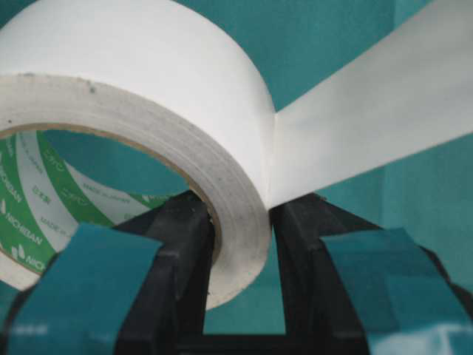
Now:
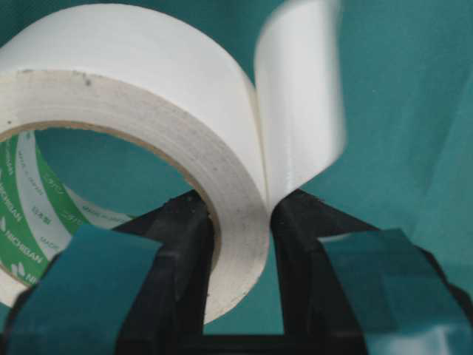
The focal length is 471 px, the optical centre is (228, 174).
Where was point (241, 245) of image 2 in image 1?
moved
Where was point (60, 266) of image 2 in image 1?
on the gripper
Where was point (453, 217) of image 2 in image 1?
[447, 210]
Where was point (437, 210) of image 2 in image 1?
[428, 205]
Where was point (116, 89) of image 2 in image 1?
moved
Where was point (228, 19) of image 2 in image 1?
hidden
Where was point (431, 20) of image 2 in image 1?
[379, 21]
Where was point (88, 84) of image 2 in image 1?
moved
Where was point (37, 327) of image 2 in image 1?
on the gripper
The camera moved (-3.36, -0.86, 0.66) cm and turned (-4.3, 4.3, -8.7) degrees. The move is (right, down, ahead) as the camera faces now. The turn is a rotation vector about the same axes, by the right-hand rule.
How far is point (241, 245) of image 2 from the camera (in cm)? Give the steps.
Match in image 1: it moved, so can't triangulate
Depth by eye ≈ 13.3 cm
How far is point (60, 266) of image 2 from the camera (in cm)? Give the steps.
Match in image 1: it moves with the camera, so can't triangulate
Depth by eye ≈ 7.9 cm
